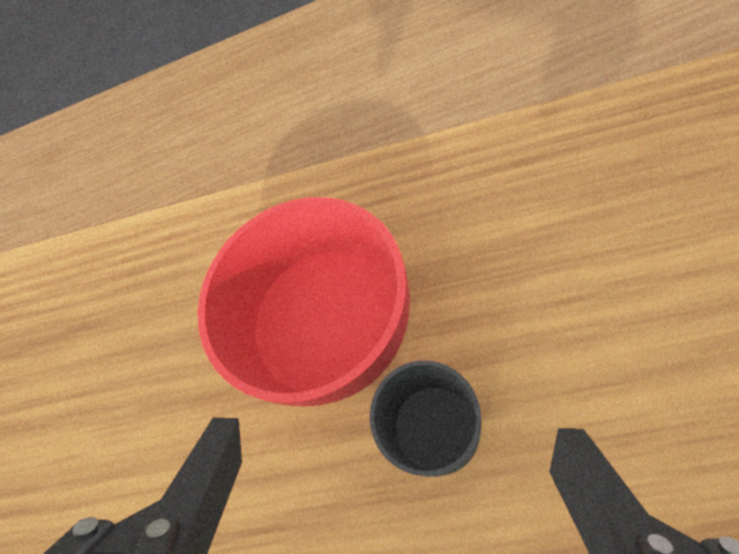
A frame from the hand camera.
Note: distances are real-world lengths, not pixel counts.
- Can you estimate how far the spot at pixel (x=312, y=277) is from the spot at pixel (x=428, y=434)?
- Approx. 11.9 cm.
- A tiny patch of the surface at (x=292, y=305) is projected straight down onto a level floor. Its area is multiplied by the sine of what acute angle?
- Approx. 90 degrees.
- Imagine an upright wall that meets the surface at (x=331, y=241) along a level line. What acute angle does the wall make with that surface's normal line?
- Approx. 74 degrees.
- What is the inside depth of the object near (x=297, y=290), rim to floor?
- Approx. 4.6 cm.
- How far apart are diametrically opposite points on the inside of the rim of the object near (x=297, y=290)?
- Approx. 10.4 cm.
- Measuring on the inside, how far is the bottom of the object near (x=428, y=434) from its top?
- Approx. 4.8 cm.
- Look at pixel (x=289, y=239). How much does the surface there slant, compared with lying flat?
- Approx. 80 degrees.
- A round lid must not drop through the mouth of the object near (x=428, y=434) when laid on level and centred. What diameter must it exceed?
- Approx. 4.2 cm.
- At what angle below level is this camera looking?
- Approx. 63 degrees.
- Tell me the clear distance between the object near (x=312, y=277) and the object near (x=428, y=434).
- Approx. 1.1 cm.
